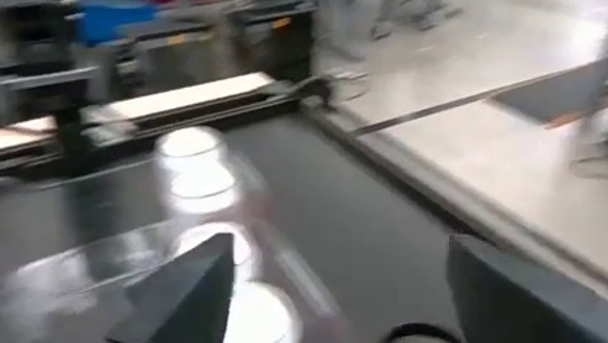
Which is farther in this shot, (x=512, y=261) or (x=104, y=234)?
(x=104, y=234)

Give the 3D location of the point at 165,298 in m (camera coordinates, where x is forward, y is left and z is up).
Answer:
(0.071, 0.021, -0.019)

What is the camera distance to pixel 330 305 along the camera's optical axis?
0.49m

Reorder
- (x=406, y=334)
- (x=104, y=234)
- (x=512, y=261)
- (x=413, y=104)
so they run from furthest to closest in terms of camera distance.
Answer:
(x=413, y=104) → (x=104, y=234) → (x=406, y=334) → (x=512, y=261)

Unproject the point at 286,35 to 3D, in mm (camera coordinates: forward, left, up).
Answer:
(2980, 111, 858)

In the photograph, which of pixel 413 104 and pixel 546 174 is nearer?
pixel 546 174

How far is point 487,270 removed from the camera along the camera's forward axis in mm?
88

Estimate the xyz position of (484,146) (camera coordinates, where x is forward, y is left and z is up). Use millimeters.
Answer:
(2645, -1010, 139)

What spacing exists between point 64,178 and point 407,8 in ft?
14.44

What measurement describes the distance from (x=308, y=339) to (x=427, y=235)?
0.22 metres

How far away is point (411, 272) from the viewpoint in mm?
532

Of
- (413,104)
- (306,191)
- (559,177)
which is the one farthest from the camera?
(413,104)

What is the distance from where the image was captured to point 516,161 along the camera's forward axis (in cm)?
251.9

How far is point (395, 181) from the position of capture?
66.9 cm

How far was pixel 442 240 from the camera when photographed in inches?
22.80

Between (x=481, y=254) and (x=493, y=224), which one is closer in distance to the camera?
(x=481, y=254)

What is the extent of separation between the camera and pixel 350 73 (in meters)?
3.44

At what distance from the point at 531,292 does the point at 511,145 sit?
9.286 feet

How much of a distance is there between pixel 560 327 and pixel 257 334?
251 mm

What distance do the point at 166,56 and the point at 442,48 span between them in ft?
7.89

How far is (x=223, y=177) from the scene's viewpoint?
0.44 m

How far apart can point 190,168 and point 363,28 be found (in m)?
4.15

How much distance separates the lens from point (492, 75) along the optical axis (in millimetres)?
3478
